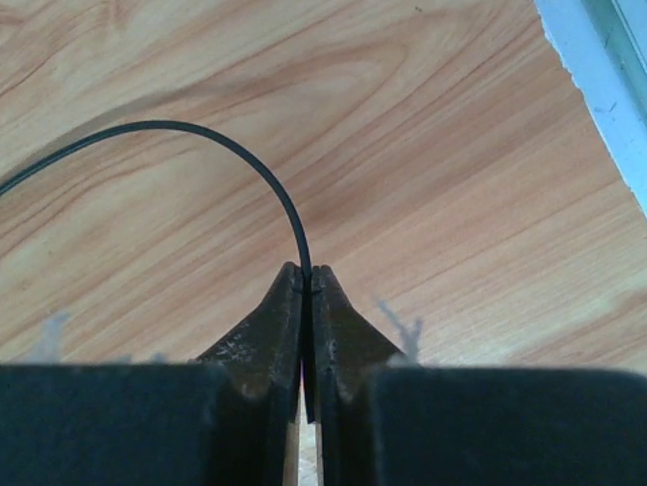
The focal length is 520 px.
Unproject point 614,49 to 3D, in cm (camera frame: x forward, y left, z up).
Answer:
(17.0, -9.6, 6.4)

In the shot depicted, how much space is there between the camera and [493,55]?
15.3 cm

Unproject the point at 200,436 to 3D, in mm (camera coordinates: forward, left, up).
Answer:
(32, 8, -12)

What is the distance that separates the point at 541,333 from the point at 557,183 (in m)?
0.050

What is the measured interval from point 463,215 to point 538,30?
2.34 inches

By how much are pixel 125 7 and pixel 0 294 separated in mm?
103

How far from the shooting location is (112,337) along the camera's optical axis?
175 millimetres

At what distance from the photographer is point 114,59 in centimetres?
15.3

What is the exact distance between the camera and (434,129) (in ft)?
0.521

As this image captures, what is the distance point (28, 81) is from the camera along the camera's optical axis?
6.09 inches

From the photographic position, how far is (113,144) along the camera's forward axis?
160 millimetres

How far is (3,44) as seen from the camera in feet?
0.499

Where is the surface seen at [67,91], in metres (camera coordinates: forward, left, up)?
(0.155, 0.079, 0.046)

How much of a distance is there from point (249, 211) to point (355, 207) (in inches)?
1.32

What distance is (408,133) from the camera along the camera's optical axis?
0.522 feet

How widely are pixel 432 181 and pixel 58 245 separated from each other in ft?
0.400

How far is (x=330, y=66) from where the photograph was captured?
0.505ft
